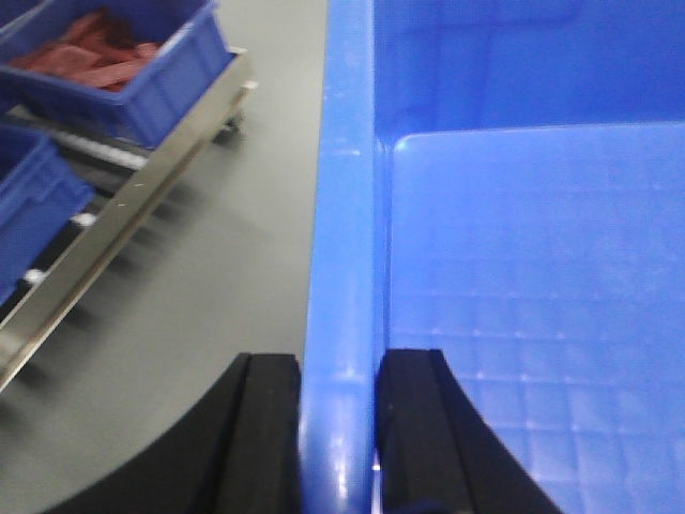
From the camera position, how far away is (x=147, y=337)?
1.130 metres

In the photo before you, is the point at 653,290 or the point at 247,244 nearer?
the point at 653,290

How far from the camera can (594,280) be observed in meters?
0.280

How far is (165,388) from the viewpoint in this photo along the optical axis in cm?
107.4

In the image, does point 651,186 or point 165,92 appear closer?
point 651,186

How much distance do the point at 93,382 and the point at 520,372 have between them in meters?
1.038

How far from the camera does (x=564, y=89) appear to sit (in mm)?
308

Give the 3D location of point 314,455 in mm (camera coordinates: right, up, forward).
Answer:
(-3, -45, 107)

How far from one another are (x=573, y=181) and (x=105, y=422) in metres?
1.033

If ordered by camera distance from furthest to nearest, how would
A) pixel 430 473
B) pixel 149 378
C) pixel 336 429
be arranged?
pixel 149 378, pixel 336 429, pixel 430 473

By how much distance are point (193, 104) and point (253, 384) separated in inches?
49.00

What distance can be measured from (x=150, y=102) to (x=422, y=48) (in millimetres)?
979

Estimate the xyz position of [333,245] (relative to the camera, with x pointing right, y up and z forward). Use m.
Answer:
(0.001, -0.003, 0.117)

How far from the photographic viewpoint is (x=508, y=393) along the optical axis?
256mm

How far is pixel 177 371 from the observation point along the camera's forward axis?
3.546 feet

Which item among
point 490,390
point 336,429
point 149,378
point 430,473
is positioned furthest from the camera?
point 149,378

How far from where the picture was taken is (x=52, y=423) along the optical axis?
1060 mm

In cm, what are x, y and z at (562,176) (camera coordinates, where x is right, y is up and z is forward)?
(13.2, 3.3, 30.4)

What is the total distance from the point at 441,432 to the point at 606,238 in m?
0.249

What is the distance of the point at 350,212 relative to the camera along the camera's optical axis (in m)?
0.126

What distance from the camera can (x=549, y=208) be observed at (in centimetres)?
29.7

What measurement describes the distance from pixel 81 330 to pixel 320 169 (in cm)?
119.1
